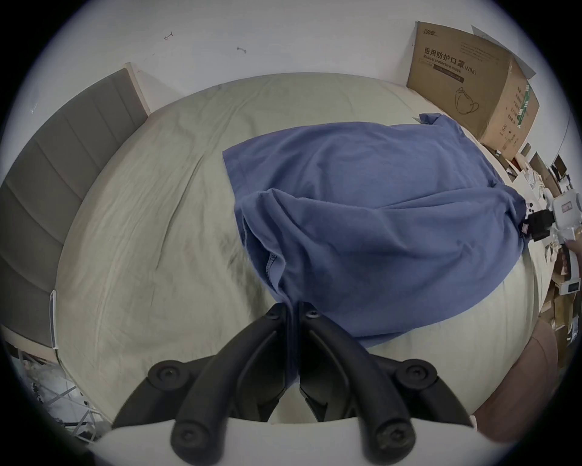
depth from camera for the point at (336, 85)
Report lengths in centimeters. Round it. Answer in JSON. Answer: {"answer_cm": 44}
depth from camera for the point at (295, 278)
Report lengths in centimeters. Round it. Answer in JSON. Answer: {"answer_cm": 13}
depth from camera for the point at (359, 196)
Report lengths in centimeters. Round it. Answer in JSON. Answer: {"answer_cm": 18}
depth from camera for the point at (195, 201)
Report lengths in centimeters. Round it. Answer in JSON. Answer: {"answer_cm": 19}
depth from camera for the point at (152, 233)
Report lengths in centimeters. Round it. Answer in JSON. Answer: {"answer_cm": 17}
depth from camera for the point at (266, 295)
Report lengths in centimeters. Round it. Answer in JSON. Answer: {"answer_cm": 14}
Find the depth of the point at (172, 302). Report lengths in centimeters. Round it. Answer in JSON. Answer: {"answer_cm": 13}
How far off is the point at (195, 201) from the point at (359, 196) in centimeters? Round it. Answer in JSON. Answer: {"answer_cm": 20}
